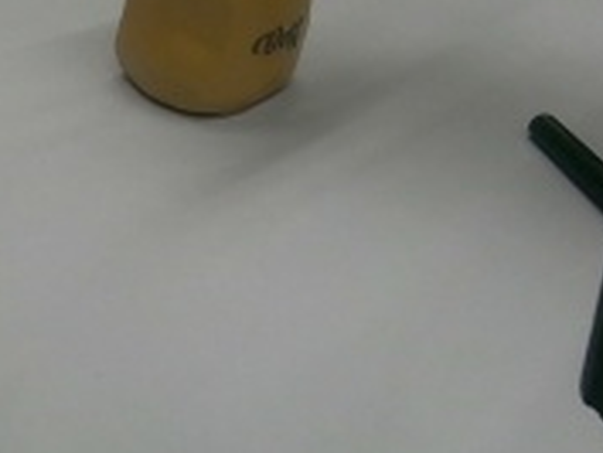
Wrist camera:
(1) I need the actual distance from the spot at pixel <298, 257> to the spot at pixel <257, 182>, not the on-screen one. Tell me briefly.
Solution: roughly 42 millimetres
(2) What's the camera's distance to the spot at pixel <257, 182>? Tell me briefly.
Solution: It's roughly 283 millimetres from the lens.
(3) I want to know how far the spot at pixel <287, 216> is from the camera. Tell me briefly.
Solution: It's roughly 271 millimetres from the lens.
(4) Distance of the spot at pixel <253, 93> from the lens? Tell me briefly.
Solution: Estimated at 311 millimetres.
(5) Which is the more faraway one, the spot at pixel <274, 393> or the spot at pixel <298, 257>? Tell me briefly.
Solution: The spot at pixel <298, 257>, I'd say.
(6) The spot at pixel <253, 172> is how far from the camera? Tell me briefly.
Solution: It's about 288 millimetres away.
